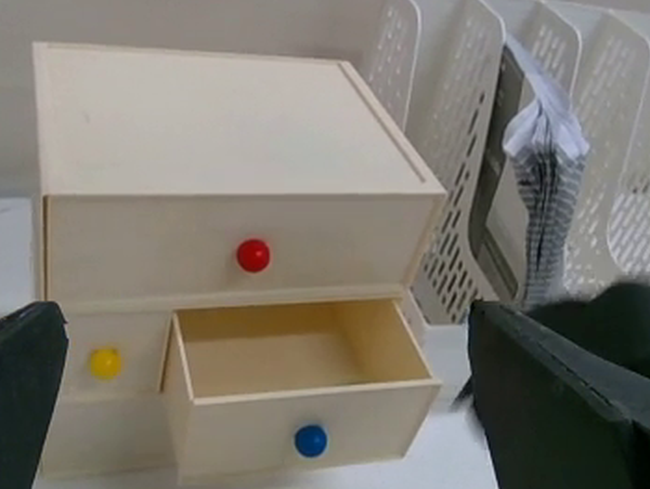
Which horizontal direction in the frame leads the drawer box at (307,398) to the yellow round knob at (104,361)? left
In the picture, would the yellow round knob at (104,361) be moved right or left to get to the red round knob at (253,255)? right
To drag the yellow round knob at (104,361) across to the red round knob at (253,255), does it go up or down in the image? up
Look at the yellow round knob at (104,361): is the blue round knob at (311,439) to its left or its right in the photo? right
